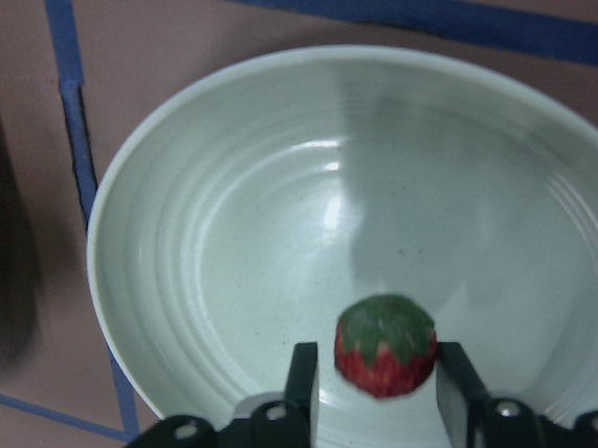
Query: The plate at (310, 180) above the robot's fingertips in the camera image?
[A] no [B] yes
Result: [B] yes
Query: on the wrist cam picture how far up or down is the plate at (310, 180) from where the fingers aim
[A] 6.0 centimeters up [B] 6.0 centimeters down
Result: [A] 6.0 centimeters up
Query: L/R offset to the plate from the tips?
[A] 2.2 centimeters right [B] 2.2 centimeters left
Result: [B] 2.2 centimeters left
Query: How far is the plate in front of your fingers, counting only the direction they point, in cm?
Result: 0.6 centimeters
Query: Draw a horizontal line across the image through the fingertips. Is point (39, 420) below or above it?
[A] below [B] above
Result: [A] below
